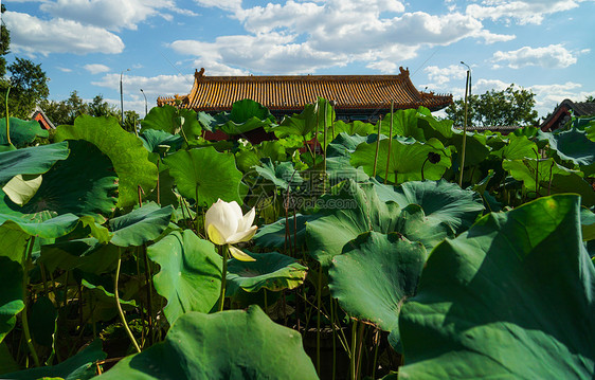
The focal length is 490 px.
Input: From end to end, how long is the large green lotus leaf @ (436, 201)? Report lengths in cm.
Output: 46cm
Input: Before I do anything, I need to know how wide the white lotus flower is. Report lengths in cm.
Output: 15cm
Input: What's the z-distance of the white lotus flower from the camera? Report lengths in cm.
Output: 143cm
